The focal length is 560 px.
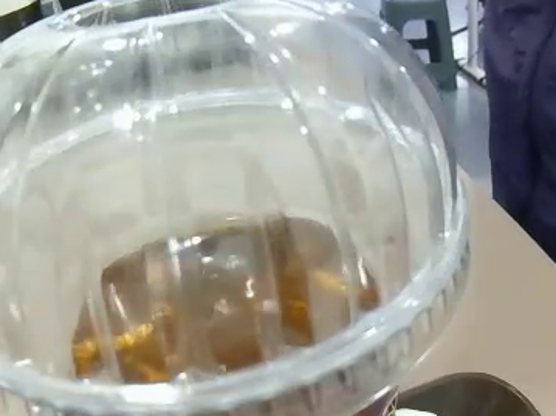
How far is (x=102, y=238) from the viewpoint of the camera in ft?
0.253

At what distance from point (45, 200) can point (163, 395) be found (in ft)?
0.107

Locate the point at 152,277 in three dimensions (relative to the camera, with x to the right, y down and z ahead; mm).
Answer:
(-18, 10, 78)

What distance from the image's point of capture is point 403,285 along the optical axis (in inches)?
3.30

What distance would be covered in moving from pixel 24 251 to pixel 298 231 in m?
0.040

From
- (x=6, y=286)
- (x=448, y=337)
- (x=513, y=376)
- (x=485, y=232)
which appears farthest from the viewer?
(x=485, y=232)

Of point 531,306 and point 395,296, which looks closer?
point 395,296

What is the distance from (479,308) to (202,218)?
0.816 ft

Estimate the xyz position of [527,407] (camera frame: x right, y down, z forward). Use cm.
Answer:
(10.4, 8.1, 20.6)

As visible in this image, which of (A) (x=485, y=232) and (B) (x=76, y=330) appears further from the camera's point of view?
(A) (x=485, y=232)

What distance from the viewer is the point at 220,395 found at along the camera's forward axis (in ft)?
0.242

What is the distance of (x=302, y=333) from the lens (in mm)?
80

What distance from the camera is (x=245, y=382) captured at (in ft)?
0.248

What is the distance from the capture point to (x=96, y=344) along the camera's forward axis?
0.076 metres

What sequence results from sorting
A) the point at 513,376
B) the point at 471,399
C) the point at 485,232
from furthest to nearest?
the point at 485,232
the point at 513,376
the point at 471,399

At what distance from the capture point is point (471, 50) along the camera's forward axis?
2.404 metres

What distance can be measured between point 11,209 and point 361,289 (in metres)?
0.053

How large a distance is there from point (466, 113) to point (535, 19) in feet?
6.032

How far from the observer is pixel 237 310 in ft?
0.257

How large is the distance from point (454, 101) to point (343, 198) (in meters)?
2.297

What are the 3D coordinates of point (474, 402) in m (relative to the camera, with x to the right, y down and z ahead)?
(0.085, 0.082, 0.219)

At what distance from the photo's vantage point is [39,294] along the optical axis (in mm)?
76

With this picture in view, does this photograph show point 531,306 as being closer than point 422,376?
No
